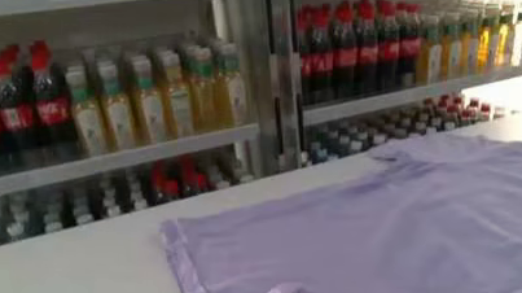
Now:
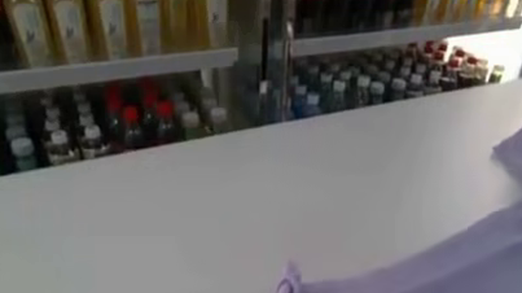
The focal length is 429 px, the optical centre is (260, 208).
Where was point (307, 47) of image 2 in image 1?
[320, 115]
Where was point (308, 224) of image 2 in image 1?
[278, 245]
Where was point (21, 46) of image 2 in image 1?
[84, 141]
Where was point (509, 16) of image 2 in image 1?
[515, 64]
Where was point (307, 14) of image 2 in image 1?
[317, 88]
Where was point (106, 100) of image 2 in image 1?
[153, 177]
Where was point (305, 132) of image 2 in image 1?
[290, 181]
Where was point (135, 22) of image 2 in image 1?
[171, 112]
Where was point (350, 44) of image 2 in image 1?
[360, 108]
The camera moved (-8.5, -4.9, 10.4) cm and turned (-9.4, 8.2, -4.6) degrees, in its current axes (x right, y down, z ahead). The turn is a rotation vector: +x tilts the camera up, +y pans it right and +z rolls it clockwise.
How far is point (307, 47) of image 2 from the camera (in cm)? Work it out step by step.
Match in image 1: (320, 115)
Lens distortion: small
With the camera's turn undone = (320, 115) rotated by (9.4, -8.2, 4.6) degrees = (270, 42)
Shift in x = 270 - 307 = -37 px
Pixels from centre = 270 - 260 = 10 px
Depth = (focal length × move right - pixels from centre × move ahead) / shift = (429 × (-8.5) - 10 × 10.4) / (-37) = (-3646.5 - 104) / (-37) = -3750.5 / (-37) = 101.4 cm
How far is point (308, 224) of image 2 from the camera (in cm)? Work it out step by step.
Match in image 1: (278, 245)
Lens distortion: small
With the camera's turn undone = (278, 245) rotated by (9.4, -8.2, 4.6) degrees = (216, 173)
Shift in x = 216 - 308 = -92 px
Pixels from centre = 216 - 260 = -44 px
Depth = (focal length × move right - pixels from centre × move ahead) / shift = (429 × (-8.5) - (-44) × 10.4) / (-92) = (-3646.5 - (-457.6)) / (-92) = -3188.9 / (-92) = 34.7 cm
